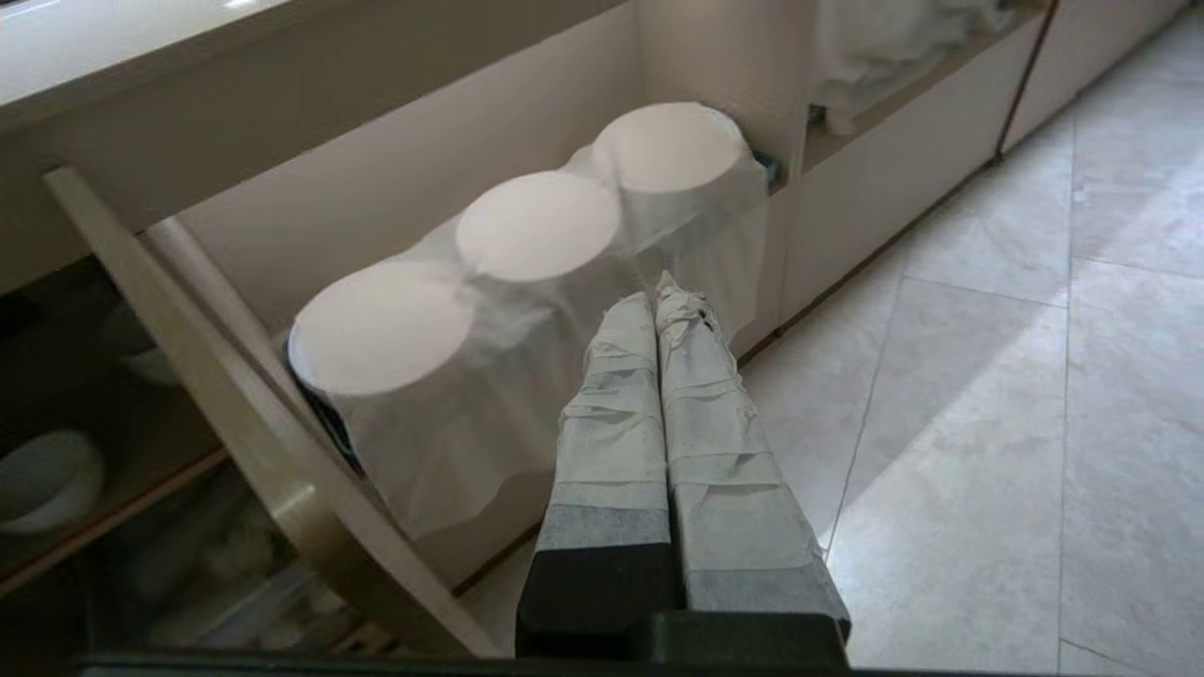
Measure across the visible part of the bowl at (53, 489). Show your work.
Real size ~ 11.7 cm
Endpoints: (53, 432), (53, 533)
Size in pixels = 533 - 432 = 101 px
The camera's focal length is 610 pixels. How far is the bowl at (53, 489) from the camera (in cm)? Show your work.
Depth = focal length * real size / size in pixels = 610 * 11.7 / 101 = 70.7 cm
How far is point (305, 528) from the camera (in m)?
0.192
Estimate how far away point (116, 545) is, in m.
0.891
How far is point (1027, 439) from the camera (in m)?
1.141
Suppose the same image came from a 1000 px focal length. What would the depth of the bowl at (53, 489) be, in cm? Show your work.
Depth = focal length * real size / size in pixels = 1000 * 11.7 / 101 = 115.8 cm
